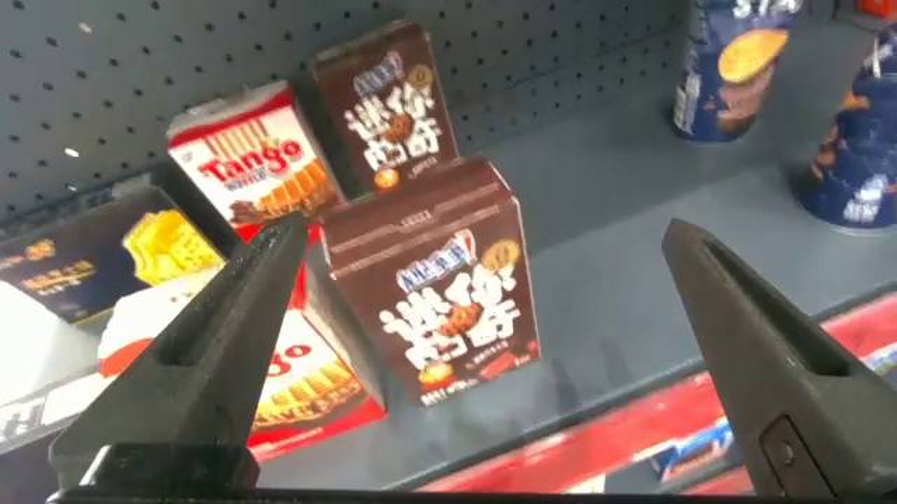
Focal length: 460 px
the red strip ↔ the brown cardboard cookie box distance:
15.5 cm
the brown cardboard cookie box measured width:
9.3 cm
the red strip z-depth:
29.6 cm
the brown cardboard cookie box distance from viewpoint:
23.5 cm
